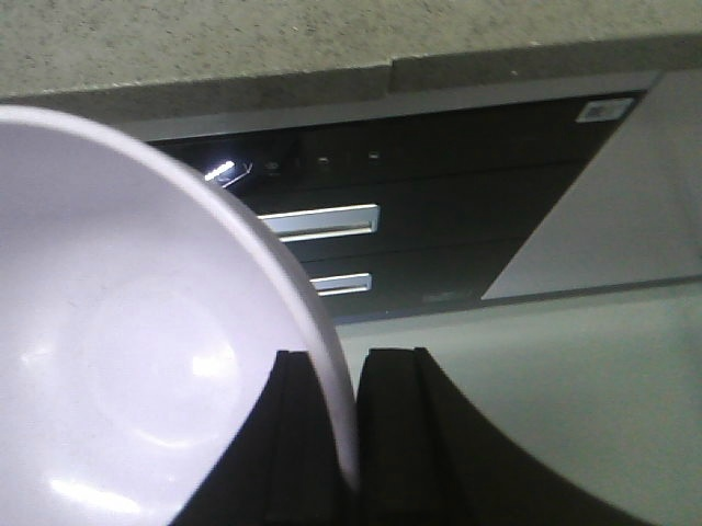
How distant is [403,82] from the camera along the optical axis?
37.5 centimetres

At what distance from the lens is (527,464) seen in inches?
2.87

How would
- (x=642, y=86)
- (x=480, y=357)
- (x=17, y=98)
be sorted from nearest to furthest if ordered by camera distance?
(x=17, y=98) < (x=642, y=86) < (x=480, y=357)

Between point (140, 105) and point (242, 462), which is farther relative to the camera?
point (140, 105)

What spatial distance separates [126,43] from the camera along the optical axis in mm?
362

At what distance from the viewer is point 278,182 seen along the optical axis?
0.511 metres

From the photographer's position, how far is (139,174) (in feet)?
0.394

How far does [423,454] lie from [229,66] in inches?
12.79

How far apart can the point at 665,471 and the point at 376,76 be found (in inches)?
40.73

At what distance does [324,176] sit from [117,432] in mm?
375

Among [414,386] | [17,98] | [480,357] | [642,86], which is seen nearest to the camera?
[414,386]

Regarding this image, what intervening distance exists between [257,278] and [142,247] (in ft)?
0.116

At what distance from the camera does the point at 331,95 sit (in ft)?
1.236

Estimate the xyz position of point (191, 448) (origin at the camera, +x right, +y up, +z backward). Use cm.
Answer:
(-4.5, -5.8, -15.5)

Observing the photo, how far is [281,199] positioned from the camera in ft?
1.786

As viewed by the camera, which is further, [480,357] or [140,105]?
[480,357]

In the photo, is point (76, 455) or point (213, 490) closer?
point (213, 490)

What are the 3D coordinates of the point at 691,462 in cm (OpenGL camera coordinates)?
(64.9, -41.4, -103.8)

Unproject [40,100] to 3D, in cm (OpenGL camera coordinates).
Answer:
(-19.9, 9.3, -35.1)

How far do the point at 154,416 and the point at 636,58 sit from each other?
38.9 centimetres

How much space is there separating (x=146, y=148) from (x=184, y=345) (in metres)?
0.072

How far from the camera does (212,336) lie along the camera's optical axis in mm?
152

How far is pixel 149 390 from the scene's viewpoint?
0.516 ft
